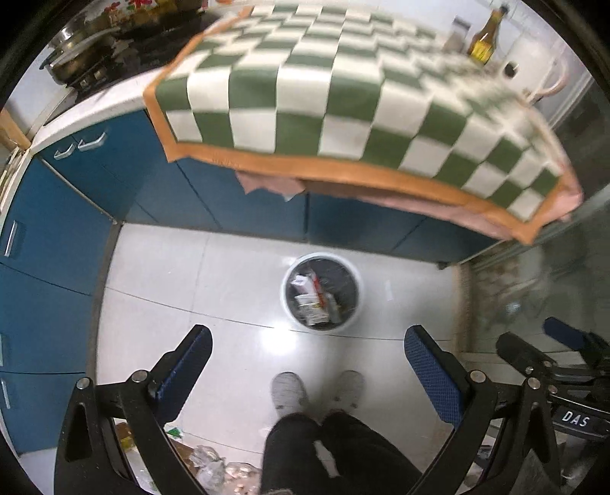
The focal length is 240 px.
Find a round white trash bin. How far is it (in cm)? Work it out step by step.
Position in the image: (286, 304)
Endpoints: (282, 287), (359, 296)
Span in pixels = √((359 - 282)² + (296 - 287)²) = 78 px
True span ≈ 22.9 cm
Depth = focal length × true span / span in pixels = 240 × 22.9 / 78 = 70.5 cm
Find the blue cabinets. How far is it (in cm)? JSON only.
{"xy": [248, 201], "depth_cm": 61.0}
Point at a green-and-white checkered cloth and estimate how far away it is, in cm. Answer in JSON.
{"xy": [324, 83], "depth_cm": 25.3}
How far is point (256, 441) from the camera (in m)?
0.727
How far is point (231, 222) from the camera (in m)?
0.781
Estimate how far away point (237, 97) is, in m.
0.278
